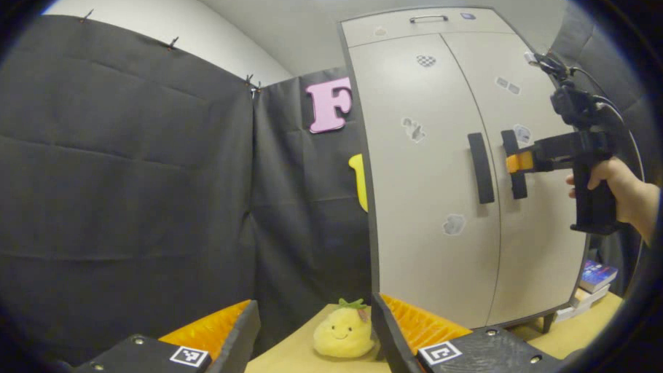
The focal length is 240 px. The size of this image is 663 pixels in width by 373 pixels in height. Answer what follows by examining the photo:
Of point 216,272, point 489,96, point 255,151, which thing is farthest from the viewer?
point 255,151

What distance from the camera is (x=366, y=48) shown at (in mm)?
533

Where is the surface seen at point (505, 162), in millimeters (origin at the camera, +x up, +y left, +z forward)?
(57, -370, 389)

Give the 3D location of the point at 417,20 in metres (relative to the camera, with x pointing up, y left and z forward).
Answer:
(0.545, -0.266, 0.483)

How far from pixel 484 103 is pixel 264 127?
3.616 feet

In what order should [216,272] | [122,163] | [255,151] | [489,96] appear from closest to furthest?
[489,96], [122,163], [216,272], [255,151]

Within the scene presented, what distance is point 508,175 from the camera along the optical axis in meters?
0.39

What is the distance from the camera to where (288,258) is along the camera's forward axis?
1.10 metres

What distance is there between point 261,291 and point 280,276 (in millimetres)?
150

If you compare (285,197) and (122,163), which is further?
(285,197)

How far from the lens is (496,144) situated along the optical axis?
399 mm

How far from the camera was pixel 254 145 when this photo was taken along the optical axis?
1.23 m

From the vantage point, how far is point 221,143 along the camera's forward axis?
3.394ft

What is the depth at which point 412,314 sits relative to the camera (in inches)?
4.37

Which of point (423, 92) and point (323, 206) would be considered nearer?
point (423, 92)

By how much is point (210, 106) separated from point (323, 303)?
127.9cm

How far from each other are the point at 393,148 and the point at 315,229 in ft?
2.42

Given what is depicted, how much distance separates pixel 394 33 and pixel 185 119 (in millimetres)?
904

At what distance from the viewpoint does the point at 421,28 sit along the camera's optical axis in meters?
0.48

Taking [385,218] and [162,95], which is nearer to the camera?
[385,218]

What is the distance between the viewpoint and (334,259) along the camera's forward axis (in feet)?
3.52

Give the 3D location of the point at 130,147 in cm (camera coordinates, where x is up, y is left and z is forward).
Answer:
(15.9, 71.3, 59.1)

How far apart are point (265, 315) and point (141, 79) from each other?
1.43 metres
